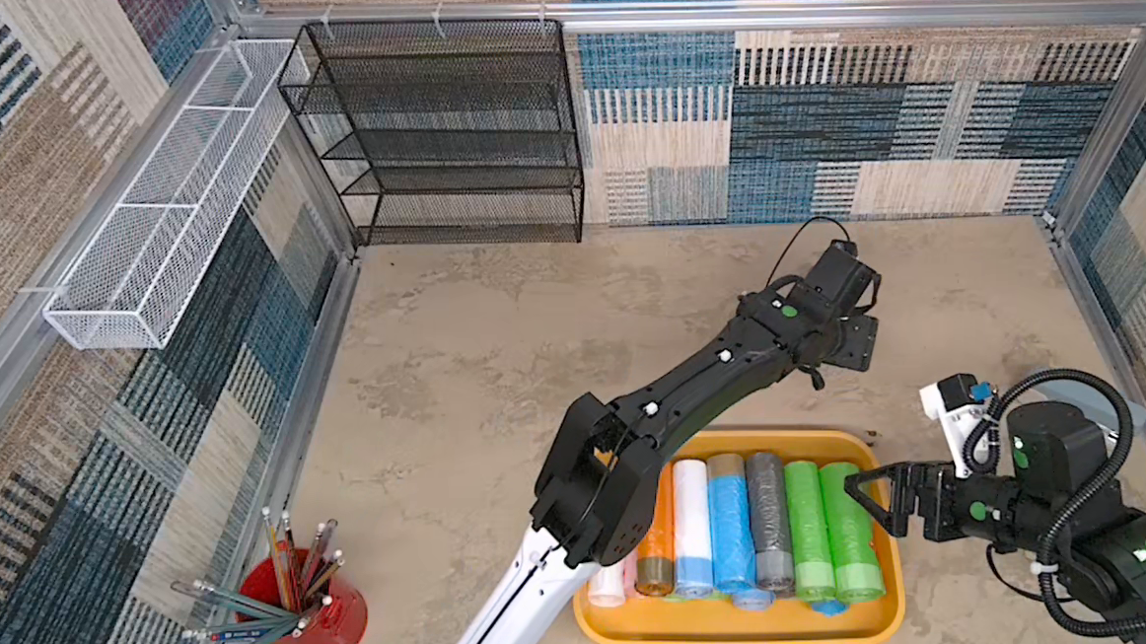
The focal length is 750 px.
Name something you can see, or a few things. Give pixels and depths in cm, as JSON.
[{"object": "green roll beside white", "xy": [813, 559], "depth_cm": 80.6}, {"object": "white blue-end trash bag roll", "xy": [691, 490], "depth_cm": 86.2}, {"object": "red pen cup", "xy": [292, 598], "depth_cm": 78.8}]
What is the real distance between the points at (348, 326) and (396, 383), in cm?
14.4
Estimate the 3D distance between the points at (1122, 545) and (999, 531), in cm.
10.9
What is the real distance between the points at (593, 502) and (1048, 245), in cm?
93.5
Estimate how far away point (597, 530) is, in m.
0.62
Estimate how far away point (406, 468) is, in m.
0.97
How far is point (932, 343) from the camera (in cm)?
109.3
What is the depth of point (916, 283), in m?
1.16
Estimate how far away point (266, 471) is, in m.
1.02
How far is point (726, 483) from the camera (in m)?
0.88
